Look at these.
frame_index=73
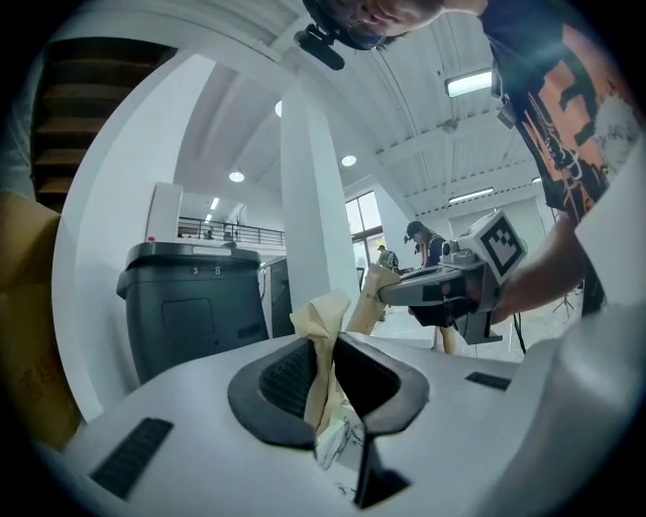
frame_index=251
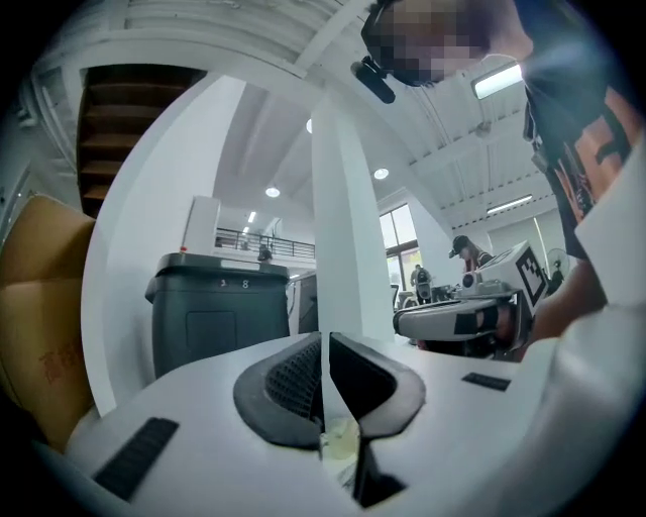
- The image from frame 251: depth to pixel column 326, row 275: 61.8 centimetres.
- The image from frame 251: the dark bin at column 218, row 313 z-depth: 42.1 centimetres.
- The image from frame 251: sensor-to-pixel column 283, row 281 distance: 62.8 centimetres.
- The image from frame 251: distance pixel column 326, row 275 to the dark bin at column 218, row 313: 41.9 centimetres.
